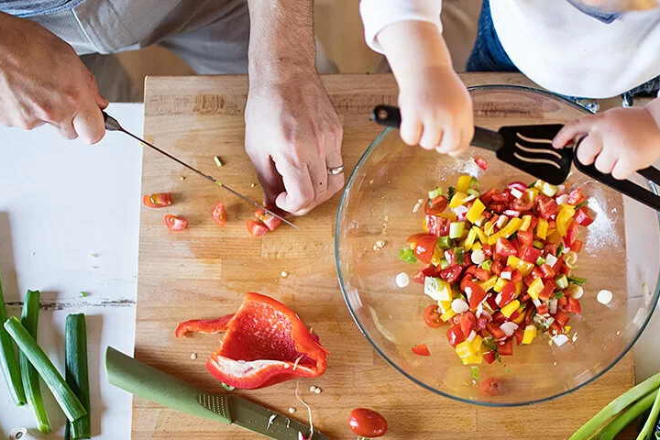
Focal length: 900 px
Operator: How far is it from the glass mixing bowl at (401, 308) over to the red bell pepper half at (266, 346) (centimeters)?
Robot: Around 12.4 cm, point to point.
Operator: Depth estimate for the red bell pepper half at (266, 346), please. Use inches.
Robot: 31.3 in or so.
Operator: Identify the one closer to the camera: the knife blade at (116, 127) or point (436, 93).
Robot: Going with point (436, 93).
